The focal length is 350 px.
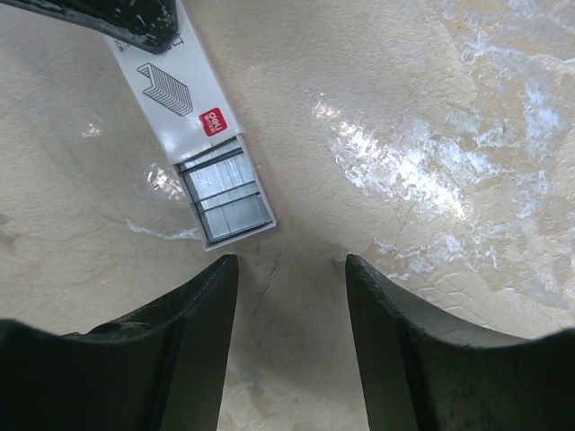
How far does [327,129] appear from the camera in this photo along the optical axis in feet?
0.479

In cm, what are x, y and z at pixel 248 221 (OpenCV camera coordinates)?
(-2.0, 0.0, 15.2)

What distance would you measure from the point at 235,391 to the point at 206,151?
0.364 feet

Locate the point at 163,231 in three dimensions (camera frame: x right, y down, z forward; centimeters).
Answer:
(-5.7, 0.4, 15.2)

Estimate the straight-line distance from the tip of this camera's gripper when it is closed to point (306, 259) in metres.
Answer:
0.009

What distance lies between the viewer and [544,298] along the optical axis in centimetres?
16.0

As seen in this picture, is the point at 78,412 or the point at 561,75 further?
the point at 561,75

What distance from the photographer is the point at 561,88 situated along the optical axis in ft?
0.473

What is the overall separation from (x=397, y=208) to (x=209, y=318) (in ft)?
0.302

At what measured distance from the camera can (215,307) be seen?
0.106 meters

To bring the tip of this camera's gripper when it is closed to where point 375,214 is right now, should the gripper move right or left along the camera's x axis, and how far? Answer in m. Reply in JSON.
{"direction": "right", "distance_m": 0.036}

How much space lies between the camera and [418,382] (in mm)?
65

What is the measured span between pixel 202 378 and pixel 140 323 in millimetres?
26

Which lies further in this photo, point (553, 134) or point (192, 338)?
point (553, 134)

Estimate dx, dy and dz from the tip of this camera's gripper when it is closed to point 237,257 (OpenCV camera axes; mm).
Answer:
(-23, -2, 5)

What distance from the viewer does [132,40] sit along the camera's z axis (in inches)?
4.19

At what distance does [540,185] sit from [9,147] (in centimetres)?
22.6

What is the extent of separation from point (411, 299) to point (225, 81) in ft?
0.356

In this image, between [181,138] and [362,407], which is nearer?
[181,138]

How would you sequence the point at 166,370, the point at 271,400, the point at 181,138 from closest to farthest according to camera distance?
the point at 166,370 → the point at 181,138 → the point at 271,400

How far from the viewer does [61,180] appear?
148 millimetres

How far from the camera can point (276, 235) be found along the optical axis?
153 millimetres

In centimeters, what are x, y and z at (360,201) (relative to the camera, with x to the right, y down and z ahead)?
(2.8, -0.8, 15.1)

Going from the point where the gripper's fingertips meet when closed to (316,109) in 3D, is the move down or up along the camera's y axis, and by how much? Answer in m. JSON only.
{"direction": "up", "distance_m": 0.064}

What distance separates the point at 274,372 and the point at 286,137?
0.350 feet

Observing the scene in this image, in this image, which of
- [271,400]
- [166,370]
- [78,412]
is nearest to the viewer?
[78,412]

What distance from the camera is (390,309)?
8.8 cm
